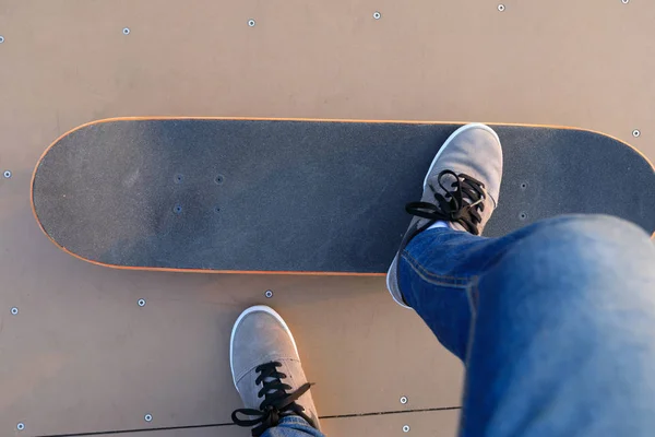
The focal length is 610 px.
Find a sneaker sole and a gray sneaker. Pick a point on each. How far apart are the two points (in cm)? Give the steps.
Sneaker sole: pixel (426, 185), depth ≈ 79.9 cm
Gray sneaker: pixel (456, 189), depth ≈ 77.9 cm
Offset in the image plane ≈ 3.6 cm
Depth offset = 79.9 − 77.9 = 2.0 cm
Straight-line distance = √(offset in the image plane² + depth offset²) = √(3.6² + 2.0²) = 4.1 cm
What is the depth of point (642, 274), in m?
0.449
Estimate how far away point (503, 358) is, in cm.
45.2
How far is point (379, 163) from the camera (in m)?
0.807
